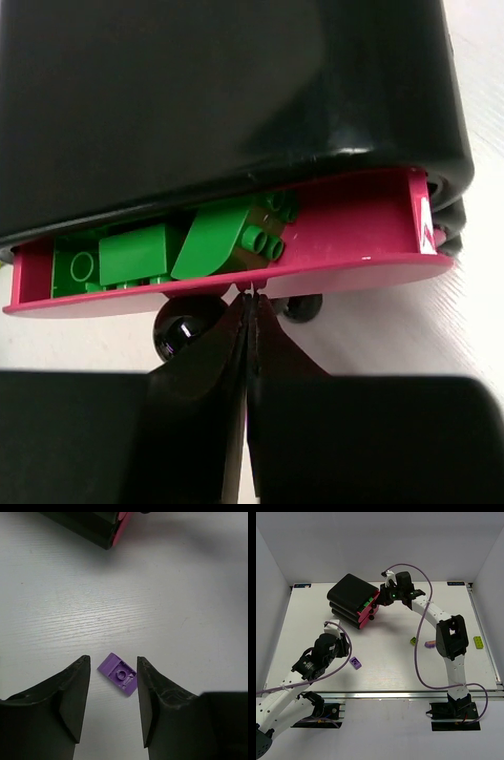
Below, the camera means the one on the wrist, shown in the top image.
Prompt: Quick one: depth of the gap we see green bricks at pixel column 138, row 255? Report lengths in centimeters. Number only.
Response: 15.3

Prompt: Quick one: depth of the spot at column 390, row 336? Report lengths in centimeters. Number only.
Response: 26.2

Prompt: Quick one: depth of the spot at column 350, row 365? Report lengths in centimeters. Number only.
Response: 27.0

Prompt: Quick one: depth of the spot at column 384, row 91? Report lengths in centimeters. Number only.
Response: 10.6

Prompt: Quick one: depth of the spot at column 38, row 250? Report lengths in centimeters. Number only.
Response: 17.8

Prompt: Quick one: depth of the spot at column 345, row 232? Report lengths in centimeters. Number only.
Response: 14.3

